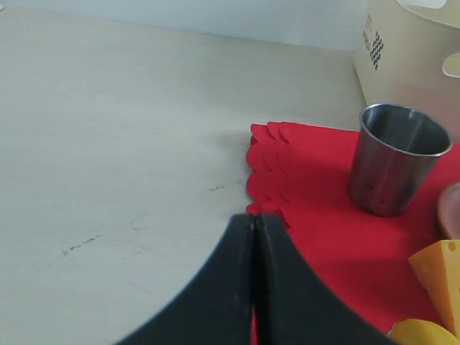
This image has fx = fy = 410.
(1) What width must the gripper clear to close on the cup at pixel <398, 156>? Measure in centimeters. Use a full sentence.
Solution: The real-world width of the cup at pixel <398, 156> is close to 6.5 centimeters.
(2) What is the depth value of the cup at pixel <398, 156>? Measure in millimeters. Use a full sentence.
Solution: The cup at pixel <398, 156> appears at a camera distance of 317 millimeters.
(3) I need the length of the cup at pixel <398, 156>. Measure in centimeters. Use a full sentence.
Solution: At full length, the cup at pixel <398, 156> measures close to 9.7 centimeters.
